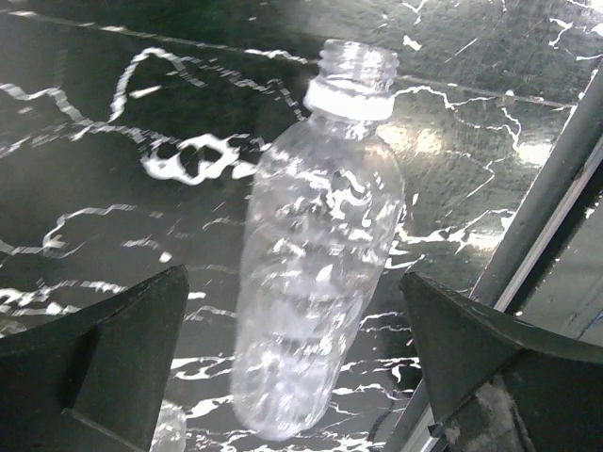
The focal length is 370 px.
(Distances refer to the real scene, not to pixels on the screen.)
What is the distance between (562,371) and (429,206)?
14.6cm

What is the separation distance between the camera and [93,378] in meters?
0.081

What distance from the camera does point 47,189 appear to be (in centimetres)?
17.8

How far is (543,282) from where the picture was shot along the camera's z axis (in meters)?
0.244

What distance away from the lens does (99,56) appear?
0.147 m

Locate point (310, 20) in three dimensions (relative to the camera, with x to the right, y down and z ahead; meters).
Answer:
(0.003, -0.084, 0.146)

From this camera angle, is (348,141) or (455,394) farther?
(348,141)

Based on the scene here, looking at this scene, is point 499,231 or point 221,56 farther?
point 499,231

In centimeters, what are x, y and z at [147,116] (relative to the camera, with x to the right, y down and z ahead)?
(-6.9, -5.0, 16.2)

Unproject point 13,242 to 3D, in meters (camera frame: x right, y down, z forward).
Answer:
(-0.154, 0.007, 0.193)

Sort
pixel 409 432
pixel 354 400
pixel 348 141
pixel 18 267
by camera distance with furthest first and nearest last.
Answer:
pixel 409 432, pixel 354 400, pixel 18 267, pixel 348 141

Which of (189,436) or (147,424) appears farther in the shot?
(189,436)

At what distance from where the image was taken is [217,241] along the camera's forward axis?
0.204 meters

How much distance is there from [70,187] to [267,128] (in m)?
0.101

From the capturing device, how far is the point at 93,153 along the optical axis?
0.555 ft

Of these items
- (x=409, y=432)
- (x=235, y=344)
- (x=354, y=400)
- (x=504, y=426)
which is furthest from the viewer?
(x=409, y=432)

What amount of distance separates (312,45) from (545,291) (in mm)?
224

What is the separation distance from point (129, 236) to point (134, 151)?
51 millimetres

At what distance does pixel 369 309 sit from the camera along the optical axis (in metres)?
0.246

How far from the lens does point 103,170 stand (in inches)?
6.86

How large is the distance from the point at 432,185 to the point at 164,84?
0.139m

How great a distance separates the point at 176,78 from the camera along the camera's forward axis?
0.505 ft

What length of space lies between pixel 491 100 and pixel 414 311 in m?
0.108
